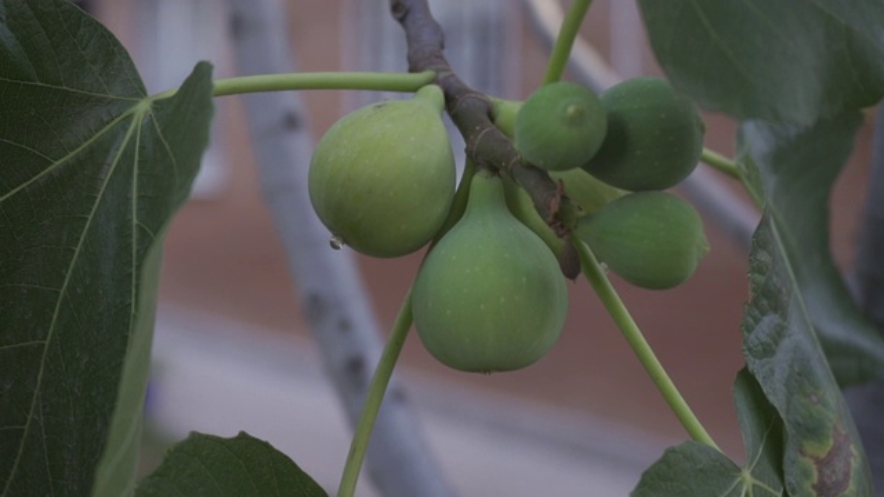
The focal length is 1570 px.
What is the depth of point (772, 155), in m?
0.573
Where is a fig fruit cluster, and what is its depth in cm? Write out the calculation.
Pixel: (502, 222)
Edges: (330, 231), (692, 167)
Span in the image = sqrt((692 - 330)^2 + (231 - 167)^2) = 368 px
Actual span: about 9.8 cm
Depth = focal length * actual span / span in the image = 1570 * 9.8 / 368 = 41.8 cm
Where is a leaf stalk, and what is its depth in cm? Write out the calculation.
Pixel: (640, 344)
Edges: (573, 239), (717, 449)
Span in the image = sqrt((717 - 573)^2 + (449 - 239)^2) = 255 px
Actual span: about 7.1 cm
Depth = focal length * actual span / span in the image = 1570 * 7.1 / 255 = 43.7 cm
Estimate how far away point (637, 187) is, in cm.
42.9
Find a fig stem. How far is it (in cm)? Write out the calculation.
Pixel: (319, 82)
Edges: (156, 95), (433, 79)
Span in the image = sqrt((433 - 156)^2 + (95 - 79)^2) = 277 px
Actual span: about 7.9 cm
Depth = focal length * actual span / span in the image = 1570 * 7.9 / 277 = 44.8 cm
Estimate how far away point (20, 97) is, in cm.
44.2
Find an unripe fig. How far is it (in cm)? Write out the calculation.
Pixel: (489, 289)
Edges: (488, 372), (489, 173)
Span in the image = sqrt((489 - 488)^2 + (372 - 173)^2) = 199 px
Actual span: about 5.2 cm
Depth = focal length * actual span / span in the image = 1570 * 5.2 / 199 = 41.0 cm
